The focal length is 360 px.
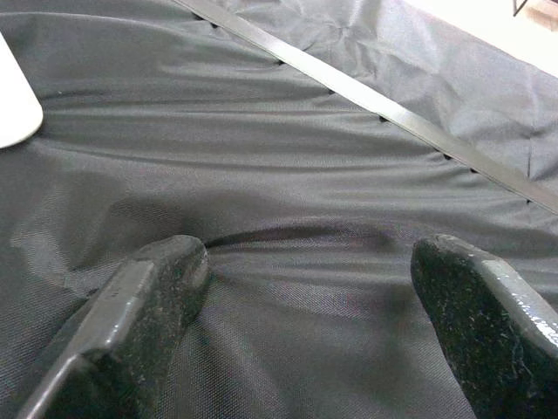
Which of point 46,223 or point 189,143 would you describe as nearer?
point 46,223

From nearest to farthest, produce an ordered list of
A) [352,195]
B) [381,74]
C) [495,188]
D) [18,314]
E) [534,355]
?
[534,355], [18,314], [352,195], [495,188], [381,74]

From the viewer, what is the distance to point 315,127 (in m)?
0.16

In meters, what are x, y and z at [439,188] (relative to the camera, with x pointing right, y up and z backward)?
(0.069, 0.008, -0.156)

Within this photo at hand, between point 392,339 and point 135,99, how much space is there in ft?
0.44

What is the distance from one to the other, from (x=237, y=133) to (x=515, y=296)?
0.12m

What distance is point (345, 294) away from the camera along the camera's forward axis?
105 millimetres

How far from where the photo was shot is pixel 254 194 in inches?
4.72

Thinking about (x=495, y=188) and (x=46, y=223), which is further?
(x=495, y=188)

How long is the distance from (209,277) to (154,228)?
0.094ft

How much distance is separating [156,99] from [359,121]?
95 millimetres

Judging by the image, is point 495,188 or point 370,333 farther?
point 495,188

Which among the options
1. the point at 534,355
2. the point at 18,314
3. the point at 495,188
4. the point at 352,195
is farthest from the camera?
the point at 495,188

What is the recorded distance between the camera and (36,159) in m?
0.11

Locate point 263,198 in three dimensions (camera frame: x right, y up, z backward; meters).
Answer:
(-0.006, 0.003, -0.120)

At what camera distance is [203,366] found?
8.6cm

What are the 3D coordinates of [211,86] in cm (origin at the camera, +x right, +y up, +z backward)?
(-3.4, 5.7, -17.0)

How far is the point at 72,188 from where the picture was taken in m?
0.10

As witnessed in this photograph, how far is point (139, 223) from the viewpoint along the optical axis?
106 mm

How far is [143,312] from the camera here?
0.208 ft

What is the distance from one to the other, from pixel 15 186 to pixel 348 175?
0.11 metres

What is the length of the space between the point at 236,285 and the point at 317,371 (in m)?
0.03

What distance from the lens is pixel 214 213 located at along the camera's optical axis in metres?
0.11
